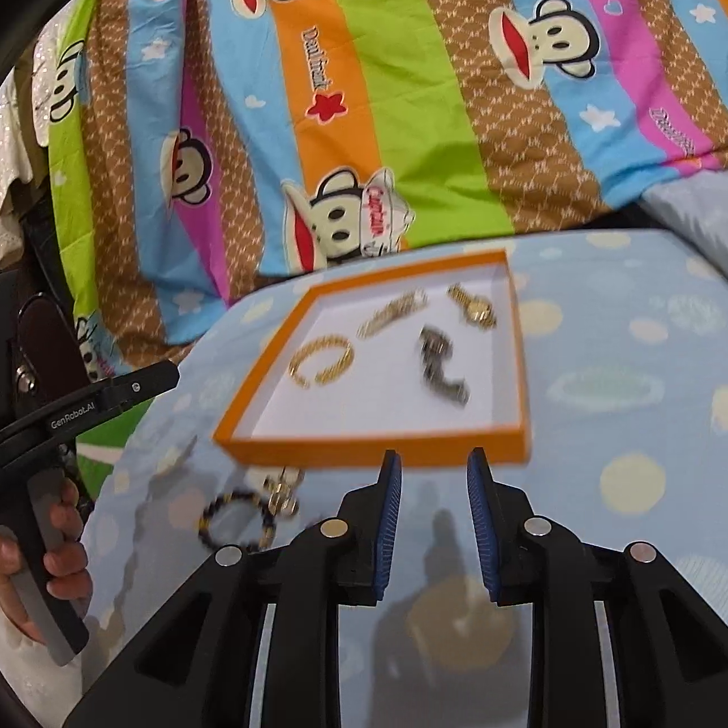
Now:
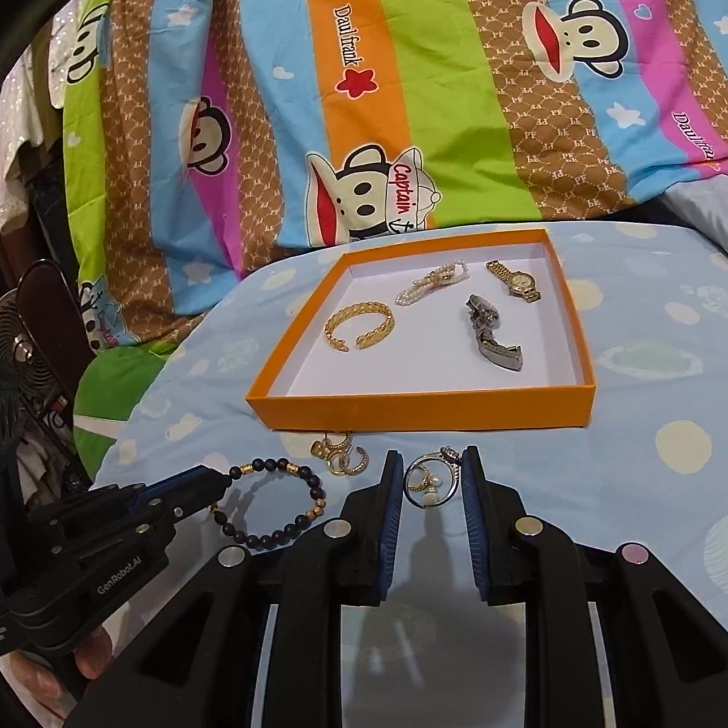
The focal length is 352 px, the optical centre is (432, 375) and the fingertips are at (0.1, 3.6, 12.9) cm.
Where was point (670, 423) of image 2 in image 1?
[619, 458]
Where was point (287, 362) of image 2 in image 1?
[252, 401]
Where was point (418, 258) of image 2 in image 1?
[381, 287]
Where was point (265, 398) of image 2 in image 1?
[230, 438]
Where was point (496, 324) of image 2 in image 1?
[447, 356]
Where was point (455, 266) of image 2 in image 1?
[415, 294]
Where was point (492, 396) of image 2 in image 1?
[431, 435]
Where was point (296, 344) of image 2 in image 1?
[261, 382]
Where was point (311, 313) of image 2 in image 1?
[277, 349]
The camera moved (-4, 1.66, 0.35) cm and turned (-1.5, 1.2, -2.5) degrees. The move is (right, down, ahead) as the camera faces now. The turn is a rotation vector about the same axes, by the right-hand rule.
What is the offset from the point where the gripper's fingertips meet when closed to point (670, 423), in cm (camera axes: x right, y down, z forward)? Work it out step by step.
Match in image 1: (619, 458)
Lens distortion: too large to triangulate
Estimated depth ≈ 16.2 cm
Right of the camera ≈ 13.2 cm
Down from the camera ≈ 2.7 cm
From the fingertips = (right, down, depth) − fingertips = (13.2, 2.7, 16.2) − (0.1, 3.6, 12.9) = (13.1, -0.9, 3.3) cm
Would closing now pinch that exact spot? no
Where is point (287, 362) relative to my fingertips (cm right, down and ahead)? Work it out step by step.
Match in image 1: (252, 401)
Lens distortion: too large to triangulate
Estimated depth ≈ 24.9 cm
Right of the camera ≈ -11.0 cm
Down from the camera ≈ -0.9 cm
From the fingertips = (right, down, depth) − fingertips = (-11.0, -0.9, 24.9) − (0.1, 3.6, 12.9) = (-11.1, -4.5, 12.0) cm
Would closing now pinch that exact spot? no
